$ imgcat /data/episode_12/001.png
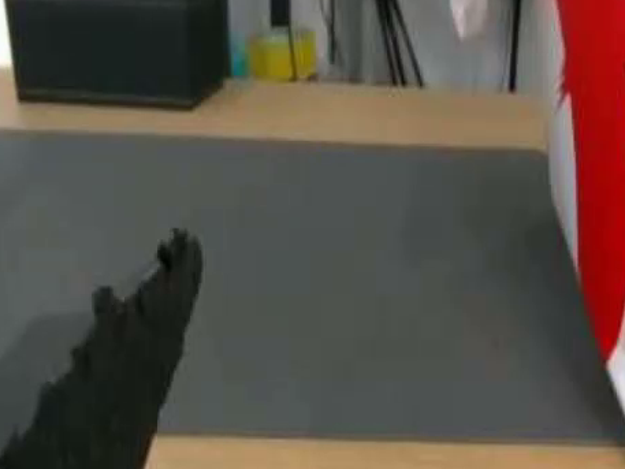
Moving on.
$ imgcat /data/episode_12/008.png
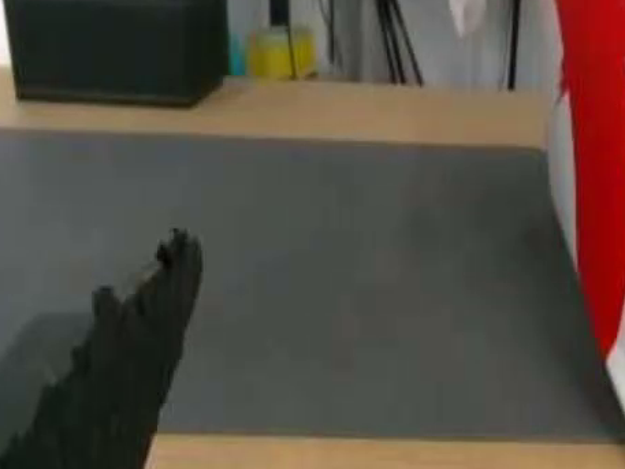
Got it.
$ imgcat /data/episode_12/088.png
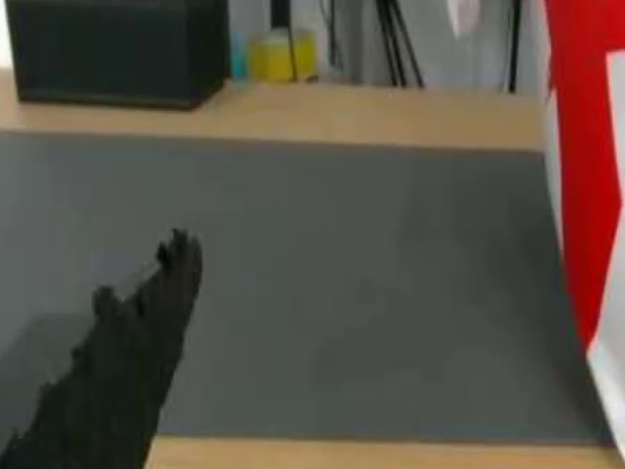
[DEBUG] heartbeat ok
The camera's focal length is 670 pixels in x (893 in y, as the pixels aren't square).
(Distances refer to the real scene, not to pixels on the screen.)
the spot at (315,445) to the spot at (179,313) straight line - 17.9 cm
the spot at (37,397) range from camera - 8.7 cm
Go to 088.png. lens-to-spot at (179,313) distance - 12.3 cm
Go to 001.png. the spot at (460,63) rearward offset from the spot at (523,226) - 240.3 cm
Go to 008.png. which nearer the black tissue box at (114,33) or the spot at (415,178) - The spot at (415,178)
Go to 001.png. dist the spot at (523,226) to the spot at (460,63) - 251.6 cm
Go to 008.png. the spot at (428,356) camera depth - 33.8 cm
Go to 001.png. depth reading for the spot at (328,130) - 68.7 cm
